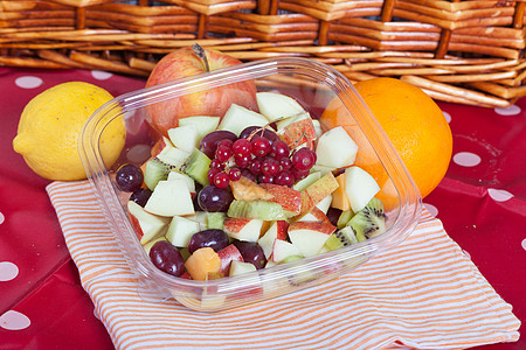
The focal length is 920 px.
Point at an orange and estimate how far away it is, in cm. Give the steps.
Position in the image: (401, 131)
Endpoints: (354, 86), (444, 174)
Size in the image = √((444 − 354)² + (174 − 86)²) = 126 px
Actual size ≈ 7.8 cm
Distance from the camera = focal length × actual size / size in the image = 920 × 7.8 / 126 = 57.0 cm
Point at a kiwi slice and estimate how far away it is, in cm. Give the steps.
Position in the image: (359, 226)
Endpoints: (326, 247), (382, 210)
Size in the image = √((382 − 326)² + (247 − 210)²) = 67 px
Actual size ≈ 3.8 cm
Distance from the camera = focal length × actual size / size in the image = 920 × 3.8 / 67 = 52.2 cm
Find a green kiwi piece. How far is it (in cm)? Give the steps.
Position in the image: (256, 210)
Endpoints: (228, 208), (284, 212)
Size in the image = √((284 − 228)² + (212 − 208)²) = 56 px
Actual size ≈ 3.1 cm
Distance from the camera = focal length × actual size / size in the image = 920 × 3.1 / 56 = 50.9 cm
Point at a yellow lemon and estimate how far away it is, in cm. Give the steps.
Position in the image: (64, 130)
Endpoints: (22, 155), (112, 97)
Size in the image = √((112 − 22)² + (155 − 97)²) = 107 px
Actual size ≈ 6.7 cm
Distance from the camera = focal length × actual size / size in the image = 920 × 6.7 / 107 = 57.6 cm
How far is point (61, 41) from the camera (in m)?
0.673
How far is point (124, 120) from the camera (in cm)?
57.9
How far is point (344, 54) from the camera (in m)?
0.651
